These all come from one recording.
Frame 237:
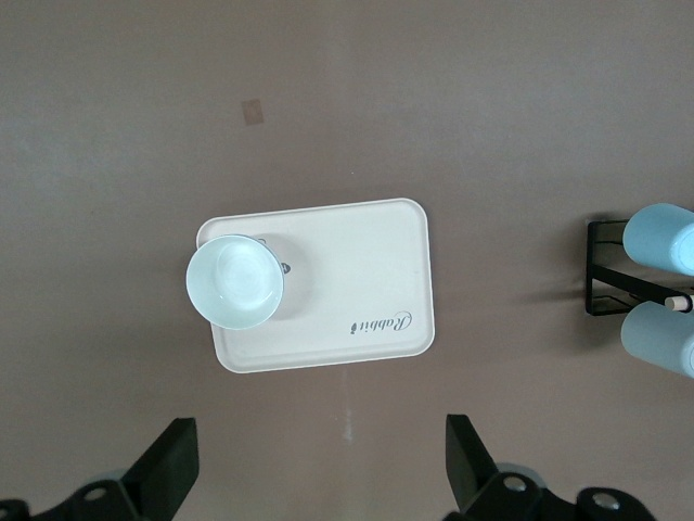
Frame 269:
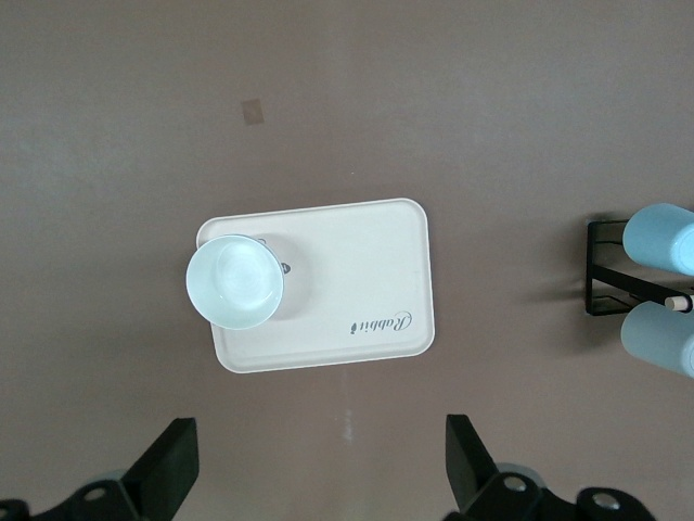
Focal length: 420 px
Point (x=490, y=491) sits 10.3 cm from the camera.
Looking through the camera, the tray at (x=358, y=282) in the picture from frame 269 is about 57.7 cm away.
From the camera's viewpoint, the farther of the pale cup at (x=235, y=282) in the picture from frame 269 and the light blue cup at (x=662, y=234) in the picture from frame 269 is the pale cup.
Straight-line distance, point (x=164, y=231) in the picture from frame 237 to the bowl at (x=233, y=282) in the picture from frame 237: 11.7 cm.
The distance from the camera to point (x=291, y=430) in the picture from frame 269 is 62.0 cm.
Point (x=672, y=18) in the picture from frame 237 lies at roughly 51.8 cm from the camera.
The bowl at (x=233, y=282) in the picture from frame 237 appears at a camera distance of 55.4 cm.
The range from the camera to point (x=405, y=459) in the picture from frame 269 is 63.2 cm.
